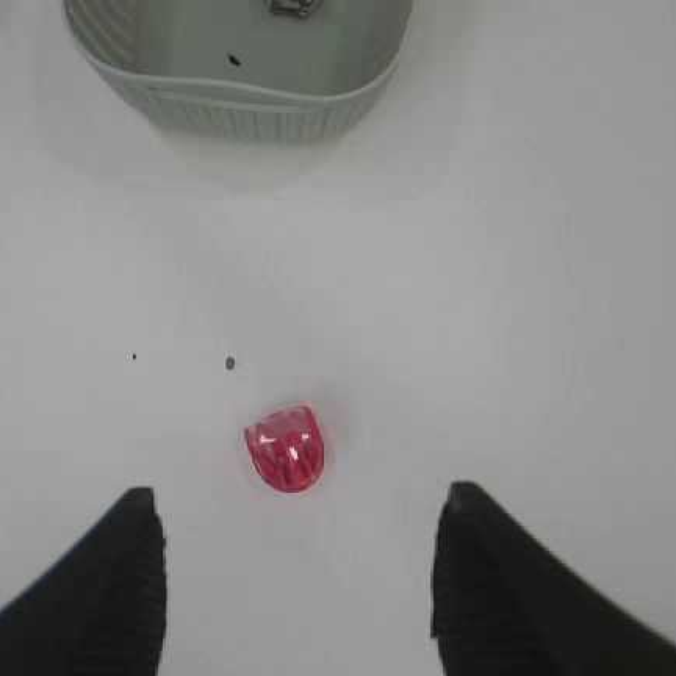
| lateral gap to the red sharpener | 0.1 cm left. |
| the red sharpener distance from viewpoint | 38.1 cm. |
